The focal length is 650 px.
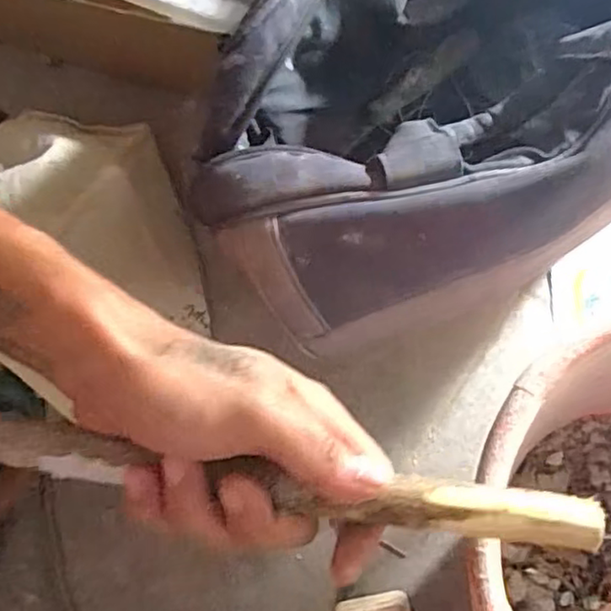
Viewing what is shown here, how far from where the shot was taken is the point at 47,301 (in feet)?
0.81

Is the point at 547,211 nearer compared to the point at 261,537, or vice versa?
the point at 261,537

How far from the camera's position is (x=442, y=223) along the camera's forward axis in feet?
0.99

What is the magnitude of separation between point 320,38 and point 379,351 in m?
0.24

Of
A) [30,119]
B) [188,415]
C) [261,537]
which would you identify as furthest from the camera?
[30,119]

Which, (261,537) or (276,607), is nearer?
(261,537)

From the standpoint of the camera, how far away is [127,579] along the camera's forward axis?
0.53 meters

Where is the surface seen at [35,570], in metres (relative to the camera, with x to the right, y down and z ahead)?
(-0.206, 0.205, 0.540)

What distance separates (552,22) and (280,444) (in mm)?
405

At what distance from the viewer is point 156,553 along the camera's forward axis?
0.53 m

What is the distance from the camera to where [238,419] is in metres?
0.23

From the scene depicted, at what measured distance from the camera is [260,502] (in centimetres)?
24.4

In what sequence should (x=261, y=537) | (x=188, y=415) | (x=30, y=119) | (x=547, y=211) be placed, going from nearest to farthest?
(x=188, y=415) → (x=261, y=537) → (x=547, y=211) → (x=30, y=119)

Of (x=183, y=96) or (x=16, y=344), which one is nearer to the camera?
(x=16, y=344)

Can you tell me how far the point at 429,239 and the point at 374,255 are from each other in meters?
0.03

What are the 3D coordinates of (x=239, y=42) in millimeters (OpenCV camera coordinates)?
(-33, -139, 346)

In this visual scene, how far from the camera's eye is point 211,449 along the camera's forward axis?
0.24 m

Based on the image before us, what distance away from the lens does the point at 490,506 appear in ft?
0.80

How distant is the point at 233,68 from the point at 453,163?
0.13 meters

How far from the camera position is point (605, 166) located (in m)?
0.30

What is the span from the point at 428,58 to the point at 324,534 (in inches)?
15.34

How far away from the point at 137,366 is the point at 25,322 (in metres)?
0.05

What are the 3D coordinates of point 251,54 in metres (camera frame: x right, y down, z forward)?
(-0.027, -0.133, 0.348)
